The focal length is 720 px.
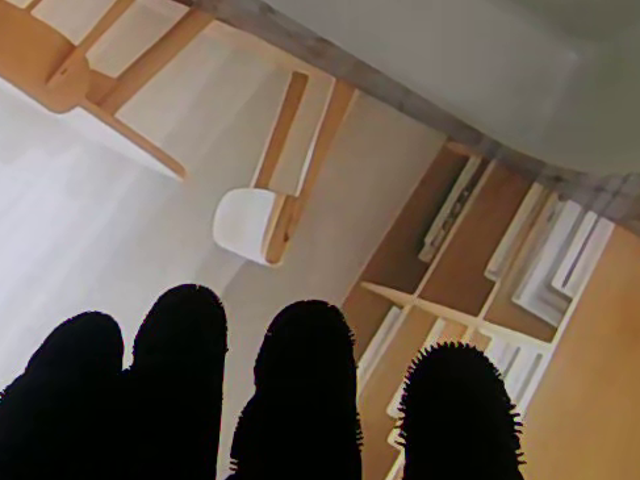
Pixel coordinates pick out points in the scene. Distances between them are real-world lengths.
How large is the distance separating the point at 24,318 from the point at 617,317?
1.152ft

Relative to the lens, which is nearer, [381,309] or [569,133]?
[569,133]

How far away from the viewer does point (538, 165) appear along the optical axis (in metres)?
0.477

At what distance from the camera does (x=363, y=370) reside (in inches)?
17.52

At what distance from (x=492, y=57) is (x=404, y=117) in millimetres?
215

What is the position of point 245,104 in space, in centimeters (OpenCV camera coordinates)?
(-5.2, -9.4, 50.0)

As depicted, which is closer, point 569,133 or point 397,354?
point 569,133

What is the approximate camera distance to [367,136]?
1.657ft

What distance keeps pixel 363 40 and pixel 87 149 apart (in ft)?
0.800

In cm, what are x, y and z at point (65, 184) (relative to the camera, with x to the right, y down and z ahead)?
(-16.9, -3.6, 45.8)

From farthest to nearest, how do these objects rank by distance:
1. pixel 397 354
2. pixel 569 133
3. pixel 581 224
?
pixel 581 224 > pixel 397 354 > pixel 569 133

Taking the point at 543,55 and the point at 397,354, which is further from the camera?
the point at 397,354

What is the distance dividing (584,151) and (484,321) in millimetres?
196

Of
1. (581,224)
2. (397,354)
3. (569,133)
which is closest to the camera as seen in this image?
(569,133)

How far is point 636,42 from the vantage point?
27.3 centimetres

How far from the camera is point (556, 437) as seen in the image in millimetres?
450

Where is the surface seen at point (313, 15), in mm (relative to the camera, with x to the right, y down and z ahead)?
(-3, -90, 294)

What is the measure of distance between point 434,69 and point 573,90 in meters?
0.049

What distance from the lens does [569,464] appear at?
0.446 m

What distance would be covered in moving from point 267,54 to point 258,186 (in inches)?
4.03

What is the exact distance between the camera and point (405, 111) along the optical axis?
0.503m

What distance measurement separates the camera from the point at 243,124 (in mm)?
495

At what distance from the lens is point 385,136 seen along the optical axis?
0.507 metres
